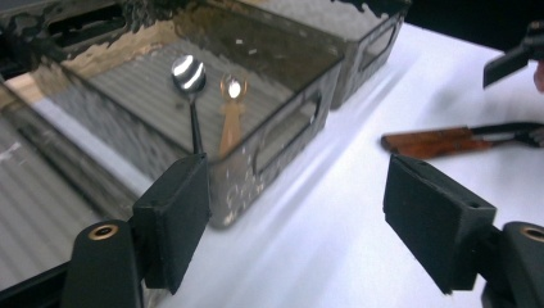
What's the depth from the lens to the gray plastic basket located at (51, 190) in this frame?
About 20.7 cm
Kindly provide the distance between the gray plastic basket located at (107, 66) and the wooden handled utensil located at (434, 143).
About 36.2 cm
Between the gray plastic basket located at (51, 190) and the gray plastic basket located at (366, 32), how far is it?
About 29.1 cm
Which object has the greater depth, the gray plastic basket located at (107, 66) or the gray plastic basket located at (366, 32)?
The gray plastic basket located at (107, 66)
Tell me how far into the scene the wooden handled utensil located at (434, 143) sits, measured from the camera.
About 26.1 cm
